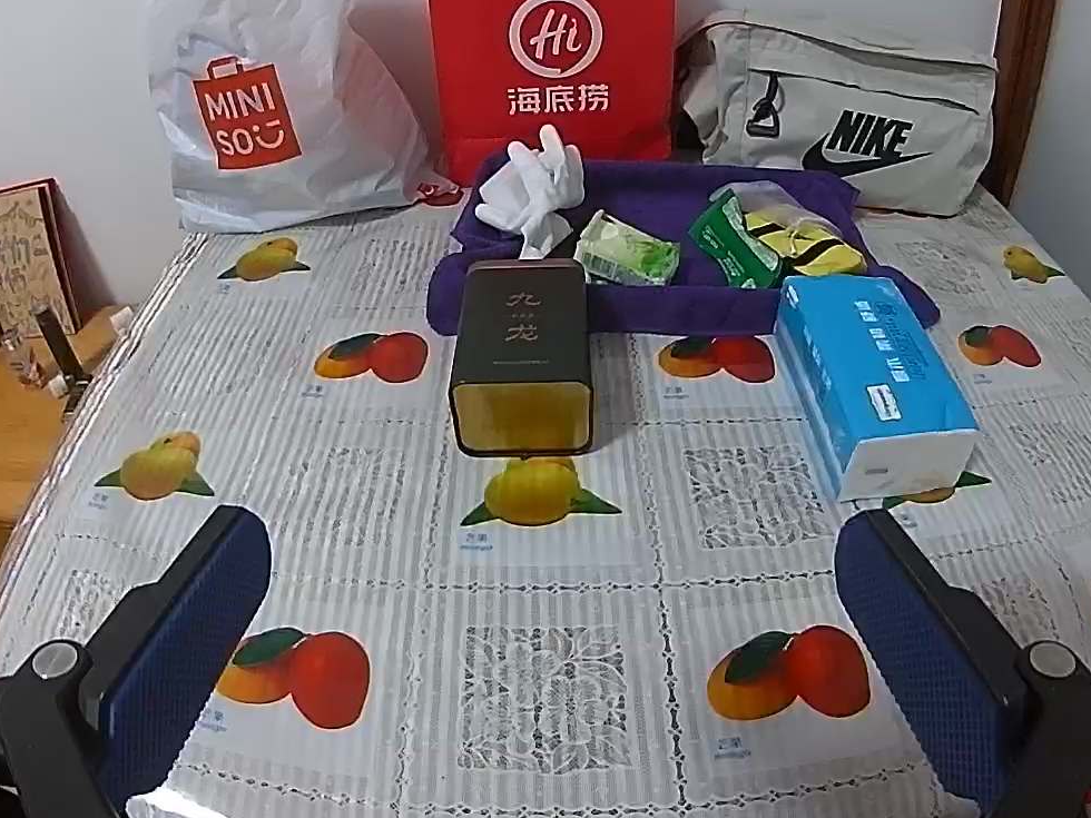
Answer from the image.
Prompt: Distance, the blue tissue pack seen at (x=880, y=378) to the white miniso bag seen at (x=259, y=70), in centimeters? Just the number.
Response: 50.4

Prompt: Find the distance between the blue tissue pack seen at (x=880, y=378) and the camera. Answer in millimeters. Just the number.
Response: 367

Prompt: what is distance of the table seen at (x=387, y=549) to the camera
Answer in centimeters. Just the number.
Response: 34.8

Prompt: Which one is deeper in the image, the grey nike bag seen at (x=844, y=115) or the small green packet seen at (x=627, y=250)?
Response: grey nike bag

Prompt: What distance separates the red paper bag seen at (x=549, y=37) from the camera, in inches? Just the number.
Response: 23.1

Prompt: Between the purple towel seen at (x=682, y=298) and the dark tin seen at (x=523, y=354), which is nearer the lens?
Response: dark tin

